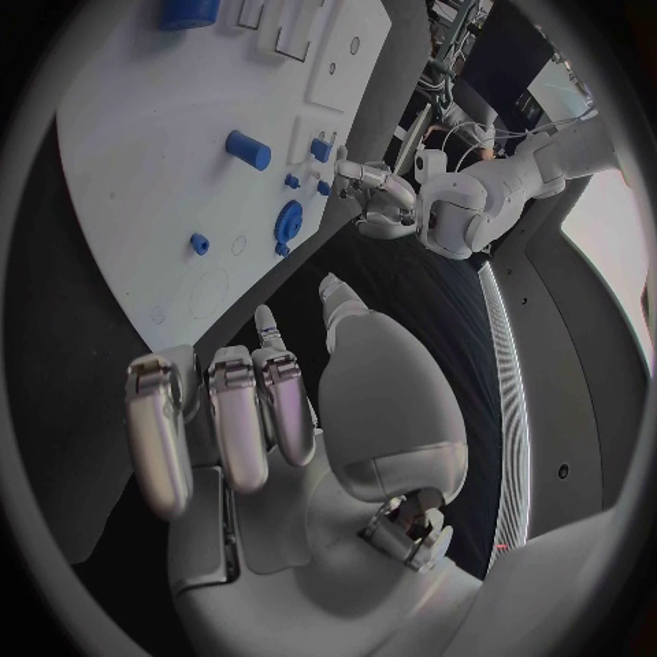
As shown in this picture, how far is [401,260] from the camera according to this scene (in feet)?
4.407

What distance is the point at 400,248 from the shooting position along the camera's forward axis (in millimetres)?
1443

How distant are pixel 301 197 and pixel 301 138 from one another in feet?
0.333

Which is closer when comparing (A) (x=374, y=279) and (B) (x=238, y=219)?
(B) (x=238, y=219)

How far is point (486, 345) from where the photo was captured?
143.7cm

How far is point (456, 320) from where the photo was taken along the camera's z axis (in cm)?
134.4

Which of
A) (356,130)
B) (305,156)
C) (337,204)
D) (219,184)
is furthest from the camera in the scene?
(337,204)

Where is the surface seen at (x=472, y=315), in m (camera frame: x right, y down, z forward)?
(1.593, -0.111, 1.569)

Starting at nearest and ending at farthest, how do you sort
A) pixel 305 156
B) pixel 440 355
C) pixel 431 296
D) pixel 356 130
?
pixel 305 156, pixel 356 130, pixel 440 355, pixel 431 296

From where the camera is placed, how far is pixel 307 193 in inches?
11.20

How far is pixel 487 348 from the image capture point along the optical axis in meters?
1.433

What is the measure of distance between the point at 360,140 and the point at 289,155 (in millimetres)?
256

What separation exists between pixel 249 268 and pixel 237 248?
0.177ft

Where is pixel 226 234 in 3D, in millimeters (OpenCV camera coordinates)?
(-105, -81, 172)

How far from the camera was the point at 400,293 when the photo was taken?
1135 mm

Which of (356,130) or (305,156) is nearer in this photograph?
(305,156)

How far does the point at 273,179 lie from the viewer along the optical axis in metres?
0.192

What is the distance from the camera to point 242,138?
4.02 inches

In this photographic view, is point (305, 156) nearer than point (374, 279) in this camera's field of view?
Yes

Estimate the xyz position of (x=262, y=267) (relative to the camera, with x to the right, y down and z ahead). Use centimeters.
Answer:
(-10.3, -8.2, 29.3)

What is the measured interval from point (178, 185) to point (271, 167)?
0.119 m

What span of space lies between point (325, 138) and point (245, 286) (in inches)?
8.65

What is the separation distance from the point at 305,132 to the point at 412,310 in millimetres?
1126
